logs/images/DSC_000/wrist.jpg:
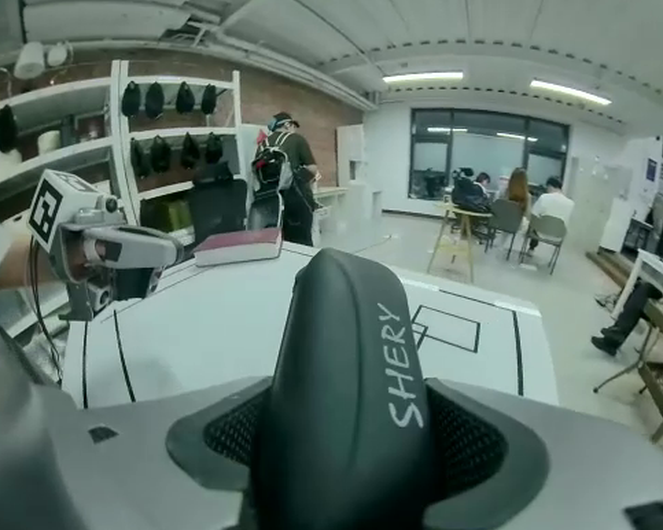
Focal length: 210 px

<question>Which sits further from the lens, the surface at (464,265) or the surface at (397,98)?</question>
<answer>surface at (397,98)</answer>
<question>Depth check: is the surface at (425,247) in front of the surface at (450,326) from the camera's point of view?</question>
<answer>Nope</answer>
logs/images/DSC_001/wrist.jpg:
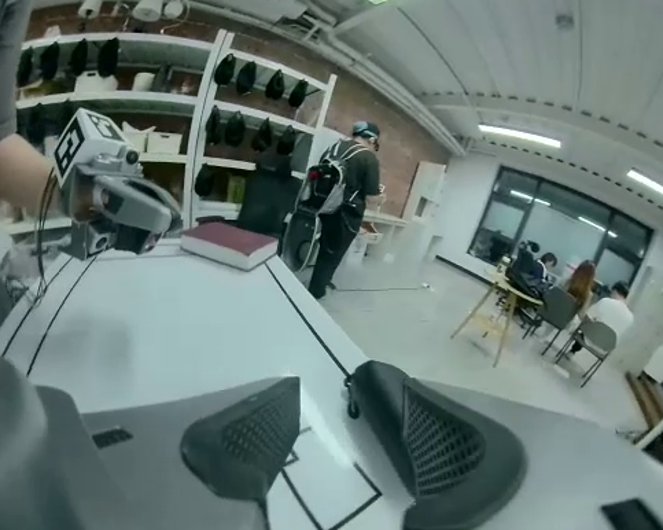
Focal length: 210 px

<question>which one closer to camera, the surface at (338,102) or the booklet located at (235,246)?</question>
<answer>booklet located at (235,246)</answer>
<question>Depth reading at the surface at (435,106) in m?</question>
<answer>2.64</answer>
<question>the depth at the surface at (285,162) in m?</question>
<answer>1.46</answer>
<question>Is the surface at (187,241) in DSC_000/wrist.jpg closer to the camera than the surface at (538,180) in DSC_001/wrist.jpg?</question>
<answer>Yep</answer>
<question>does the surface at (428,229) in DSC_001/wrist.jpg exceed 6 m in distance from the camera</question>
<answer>Nope</answer>
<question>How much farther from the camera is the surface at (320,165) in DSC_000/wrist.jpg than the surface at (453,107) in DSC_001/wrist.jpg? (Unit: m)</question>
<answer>1.23</answer>
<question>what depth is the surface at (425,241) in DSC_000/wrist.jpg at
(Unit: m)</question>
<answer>3.06</answer>
